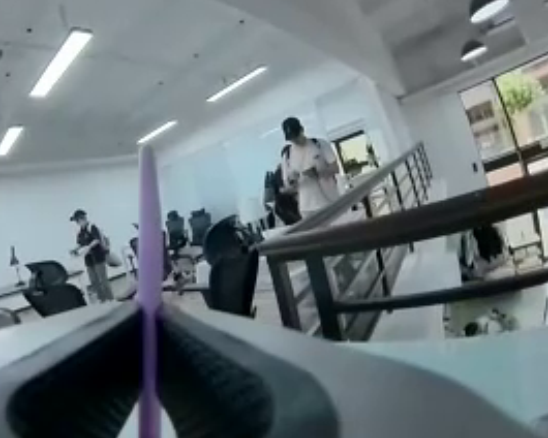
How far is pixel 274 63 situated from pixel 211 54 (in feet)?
4.032

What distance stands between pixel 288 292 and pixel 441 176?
6.780 meters

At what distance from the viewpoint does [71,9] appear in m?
2.416

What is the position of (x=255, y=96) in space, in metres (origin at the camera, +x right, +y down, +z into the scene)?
(-0.274, -2.355, 5.798)

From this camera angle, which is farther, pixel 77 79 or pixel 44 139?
pixel 44 139

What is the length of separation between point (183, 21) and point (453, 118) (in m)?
5.727

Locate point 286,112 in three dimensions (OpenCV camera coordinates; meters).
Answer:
(0.294, -1.945, 5.709)

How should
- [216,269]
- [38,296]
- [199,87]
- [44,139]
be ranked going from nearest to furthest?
1. [216,269]
2. [38,296]
3. [44,139]
4. [199,87]

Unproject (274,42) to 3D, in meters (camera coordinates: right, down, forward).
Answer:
(0.157, -3.136, 5.169)

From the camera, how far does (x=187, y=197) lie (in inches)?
237.65

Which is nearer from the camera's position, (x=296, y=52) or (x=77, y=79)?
(x=77, y=79)

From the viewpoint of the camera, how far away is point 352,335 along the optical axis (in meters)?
1.591

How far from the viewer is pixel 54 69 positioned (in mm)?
2222

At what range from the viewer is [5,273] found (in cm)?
424.3

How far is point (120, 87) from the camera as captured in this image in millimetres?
4782

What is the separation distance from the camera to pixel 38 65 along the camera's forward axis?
304.9cm

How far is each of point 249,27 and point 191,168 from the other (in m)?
2.917

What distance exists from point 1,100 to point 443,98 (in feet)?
27.645

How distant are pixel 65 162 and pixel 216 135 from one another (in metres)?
3.116

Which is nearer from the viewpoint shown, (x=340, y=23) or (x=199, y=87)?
(x=340, y=23)

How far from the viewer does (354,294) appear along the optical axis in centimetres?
175.7

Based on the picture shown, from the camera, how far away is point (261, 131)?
580.0 centimetres

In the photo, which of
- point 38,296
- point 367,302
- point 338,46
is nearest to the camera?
point 367,302
